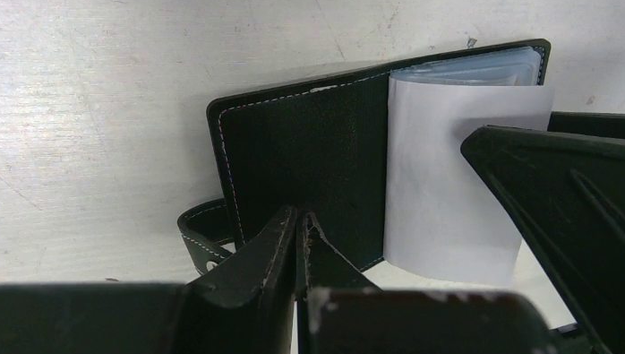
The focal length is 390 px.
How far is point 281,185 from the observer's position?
6.25 inches

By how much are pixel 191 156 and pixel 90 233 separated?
51 millimetres

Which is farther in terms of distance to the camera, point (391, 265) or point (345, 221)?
point (391, 265)

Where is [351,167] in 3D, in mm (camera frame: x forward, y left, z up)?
(171, -17, 4)

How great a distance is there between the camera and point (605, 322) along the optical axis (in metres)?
0.11

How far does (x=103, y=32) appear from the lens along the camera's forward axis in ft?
0.40

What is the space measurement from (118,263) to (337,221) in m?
0.10

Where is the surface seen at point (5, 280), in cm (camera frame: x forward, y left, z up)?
(15.0, 12.0, -4.1)

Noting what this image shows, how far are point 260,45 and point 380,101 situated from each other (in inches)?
2.19

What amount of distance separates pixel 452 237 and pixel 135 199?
0.452ft

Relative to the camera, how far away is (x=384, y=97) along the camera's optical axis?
0.16 m

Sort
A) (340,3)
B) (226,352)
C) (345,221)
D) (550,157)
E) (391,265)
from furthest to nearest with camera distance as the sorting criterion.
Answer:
(391,265) > (345,221) > (340,3) > (550,157) > (226,352)

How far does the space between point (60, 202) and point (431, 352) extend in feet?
0.50

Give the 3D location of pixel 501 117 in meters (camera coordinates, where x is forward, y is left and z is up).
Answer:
(0.148, -0.073, 0.023)

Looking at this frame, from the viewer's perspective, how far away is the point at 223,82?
0.14m

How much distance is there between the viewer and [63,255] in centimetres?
15.3

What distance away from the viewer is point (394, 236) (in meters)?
0.19

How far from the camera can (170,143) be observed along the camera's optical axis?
147mm

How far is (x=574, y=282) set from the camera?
120mm

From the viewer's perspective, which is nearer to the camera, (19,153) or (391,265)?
(19,153)

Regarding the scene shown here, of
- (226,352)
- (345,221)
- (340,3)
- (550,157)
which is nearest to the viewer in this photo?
(226,352)

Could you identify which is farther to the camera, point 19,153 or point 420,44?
point 420,44

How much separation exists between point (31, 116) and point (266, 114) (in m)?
0.08
